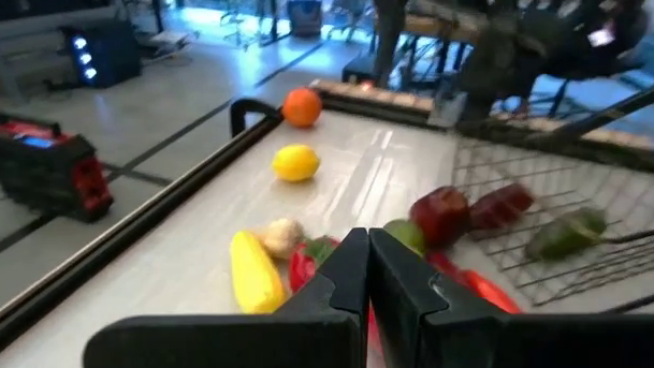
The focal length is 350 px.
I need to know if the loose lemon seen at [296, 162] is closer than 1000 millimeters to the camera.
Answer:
yes
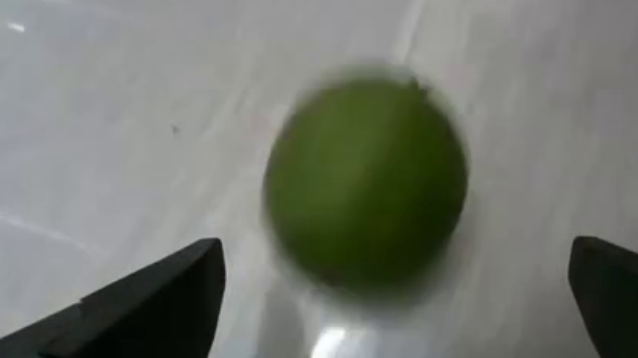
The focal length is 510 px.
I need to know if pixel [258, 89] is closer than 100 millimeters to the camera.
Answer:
no
